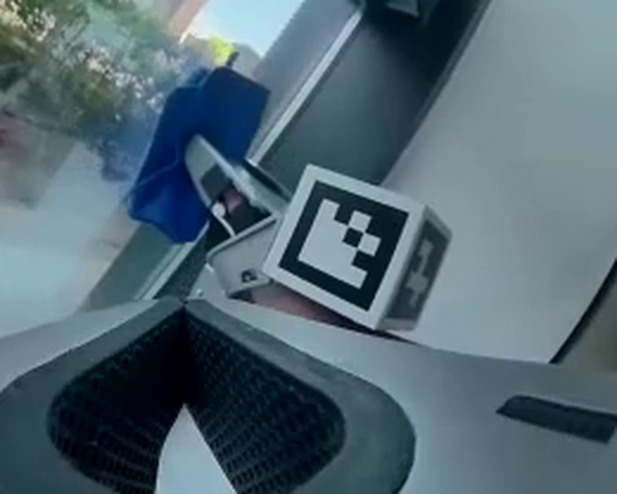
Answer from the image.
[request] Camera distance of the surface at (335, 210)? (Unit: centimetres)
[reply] 19.1 cm, roughly.
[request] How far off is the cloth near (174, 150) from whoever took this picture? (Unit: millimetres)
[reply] I'd say 264 mm.
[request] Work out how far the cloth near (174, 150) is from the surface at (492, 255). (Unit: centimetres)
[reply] Straight line: 33.5 cm.
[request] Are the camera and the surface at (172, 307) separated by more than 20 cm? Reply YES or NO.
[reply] NO.
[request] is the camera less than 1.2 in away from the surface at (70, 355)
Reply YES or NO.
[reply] NO.
